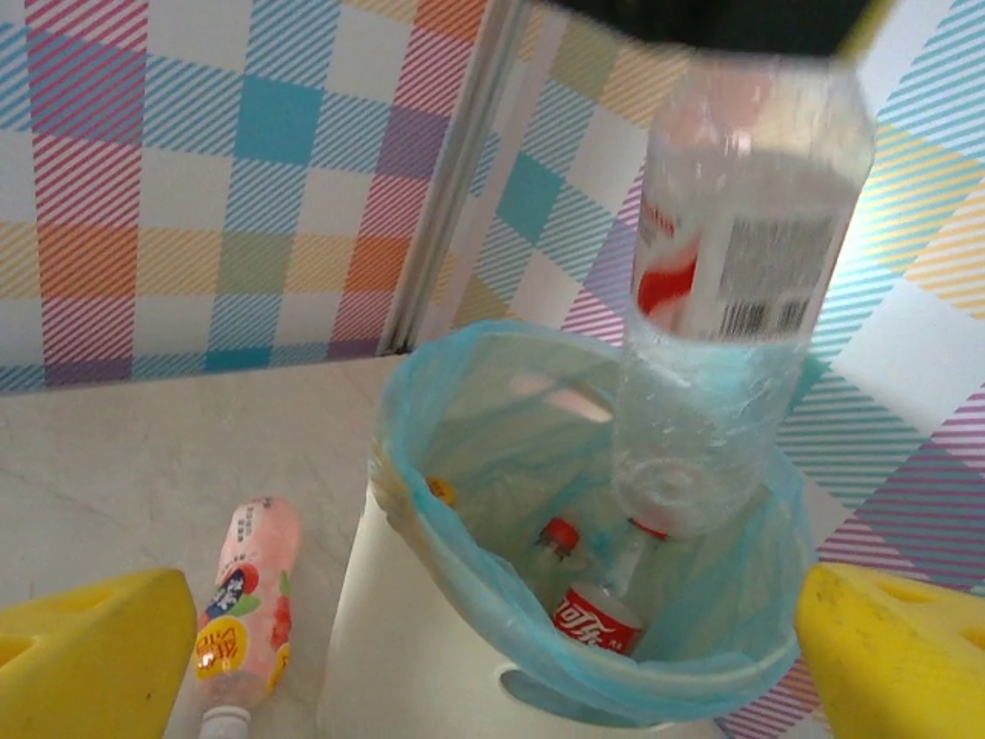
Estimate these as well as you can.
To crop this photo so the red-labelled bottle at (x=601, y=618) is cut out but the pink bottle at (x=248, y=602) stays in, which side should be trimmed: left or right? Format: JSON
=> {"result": "right"}
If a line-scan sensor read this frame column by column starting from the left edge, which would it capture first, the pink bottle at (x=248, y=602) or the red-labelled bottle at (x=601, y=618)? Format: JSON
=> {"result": "the pink bottle"}
